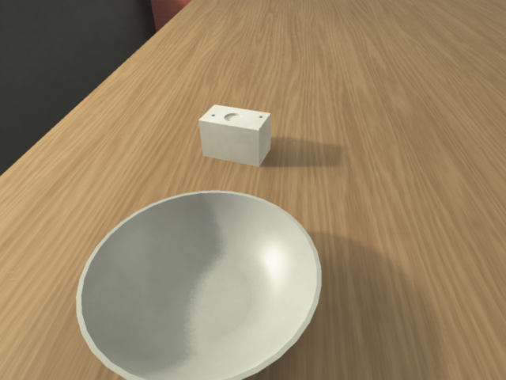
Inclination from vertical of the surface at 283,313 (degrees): 48 deg
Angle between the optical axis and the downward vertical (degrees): 51 deg
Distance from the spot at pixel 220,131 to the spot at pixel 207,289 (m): 0.182 m
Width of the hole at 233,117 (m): 0.020 m
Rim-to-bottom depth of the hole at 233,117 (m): 0.003 m
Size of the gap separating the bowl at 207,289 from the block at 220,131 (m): 0.096 m
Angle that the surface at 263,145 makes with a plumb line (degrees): 0 deg
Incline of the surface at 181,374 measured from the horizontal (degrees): 47 deg
